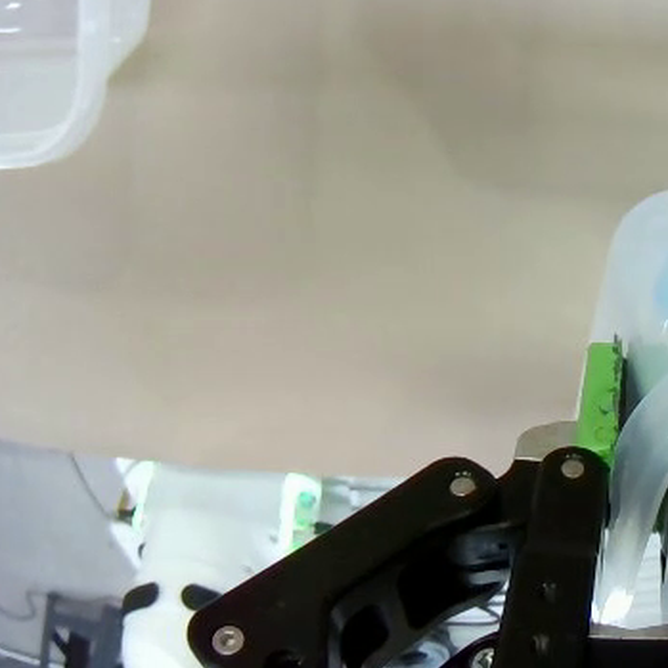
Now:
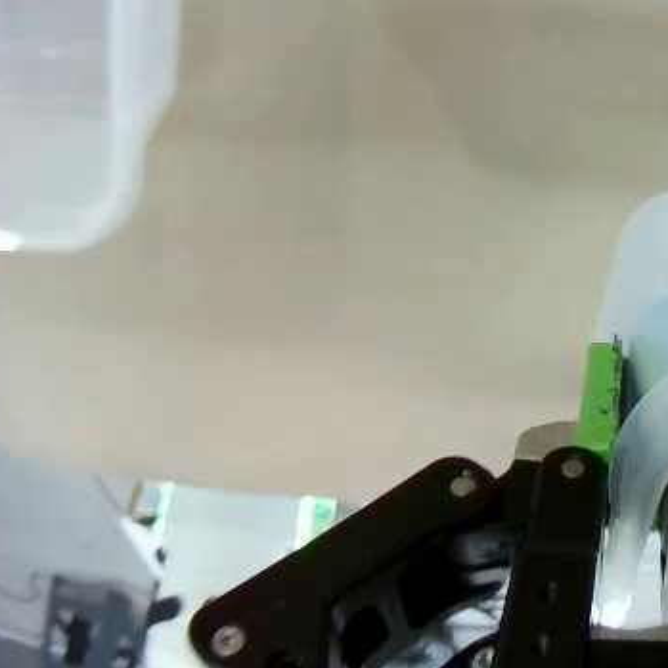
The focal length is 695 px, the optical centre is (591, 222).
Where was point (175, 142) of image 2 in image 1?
[146, 83]
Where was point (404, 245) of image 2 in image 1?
[380, 186]
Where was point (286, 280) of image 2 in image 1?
[258, 227]
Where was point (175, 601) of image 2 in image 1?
[152, 588]
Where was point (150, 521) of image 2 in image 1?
[129, 514]
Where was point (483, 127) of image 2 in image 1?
[460, 56]
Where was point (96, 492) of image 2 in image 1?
[90, 505]
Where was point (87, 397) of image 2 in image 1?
[58, 366]
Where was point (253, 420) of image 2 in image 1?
[227, 385]
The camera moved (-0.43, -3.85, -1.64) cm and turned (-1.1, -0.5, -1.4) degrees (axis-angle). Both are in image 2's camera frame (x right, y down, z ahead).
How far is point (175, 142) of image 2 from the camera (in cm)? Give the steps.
In image 1: (146, 83)
Lens distortion: too large to triangulate
Depth ≈ 30.1 cm
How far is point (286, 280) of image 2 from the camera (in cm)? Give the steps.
In image 1: (258, 227)
Lens distortion: too large to triangulate
Depth ≈ 34.6 cm
